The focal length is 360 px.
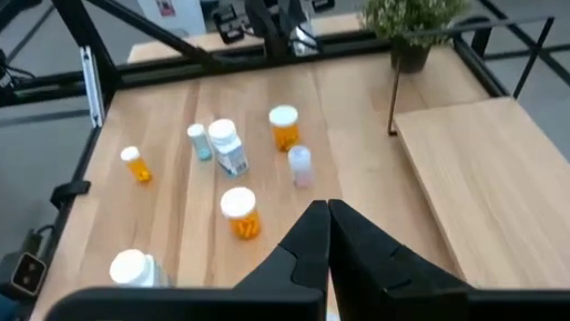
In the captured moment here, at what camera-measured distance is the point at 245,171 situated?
0.575 metres

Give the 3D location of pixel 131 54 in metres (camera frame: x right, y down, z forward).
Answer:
(-0.362, -0.248, 0.839)

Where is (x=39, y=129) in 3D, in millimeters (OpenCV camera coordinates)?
(-1407, -178, 2053)

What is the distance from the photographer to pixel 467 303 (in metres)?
0.035

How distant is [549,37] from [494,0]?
0.523m

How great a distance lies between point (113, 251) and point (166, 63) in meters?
0.430

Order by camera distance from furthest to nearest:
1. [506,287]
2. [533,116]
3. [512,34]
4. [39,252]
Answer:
[512,34] > [533,116] > [39,252] > [506,287]

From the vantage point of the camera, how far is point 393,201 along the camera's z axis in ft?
1.667

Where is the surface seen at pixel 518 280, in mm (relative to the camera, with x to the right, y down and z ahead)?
(248, 127, 376)

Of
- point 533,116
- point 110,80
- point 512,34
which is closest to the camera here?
point 110,80

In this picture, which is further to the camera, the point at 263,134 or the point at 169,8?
the point at 169,8

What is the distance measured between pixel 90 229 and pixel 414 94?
584 millimetres

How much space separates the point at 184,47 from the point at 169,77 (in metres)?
0.080

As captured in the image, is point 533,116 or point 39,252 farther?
point 533,116

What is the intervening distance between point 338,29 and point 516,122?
0.442 metres

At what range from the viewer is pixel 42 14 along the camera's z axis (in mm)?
2971

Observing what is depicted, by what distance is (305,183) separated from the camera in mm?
538

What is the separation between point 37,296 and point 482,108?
0.681 metres

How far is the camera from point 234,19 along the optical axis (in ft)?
1.744

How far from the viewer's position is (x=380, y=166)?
553 millimetres

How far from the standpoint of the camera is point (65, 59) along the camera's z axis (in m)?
2.475

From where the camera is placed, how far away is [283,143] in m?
0.581

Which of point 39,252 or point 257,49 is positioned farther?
point 257,49
